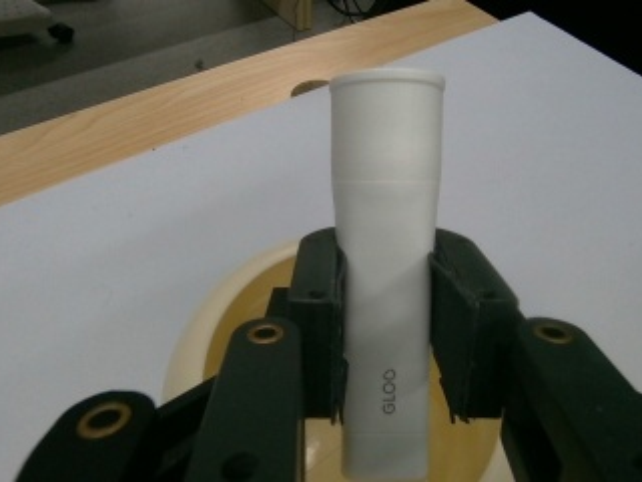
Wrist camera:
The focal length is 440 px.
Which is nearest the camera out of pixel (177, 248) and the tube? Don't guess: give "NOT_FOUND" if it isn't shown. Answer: tube
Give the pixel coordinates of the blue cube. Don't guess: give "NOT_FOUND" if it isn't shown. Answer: NOT_FOUND
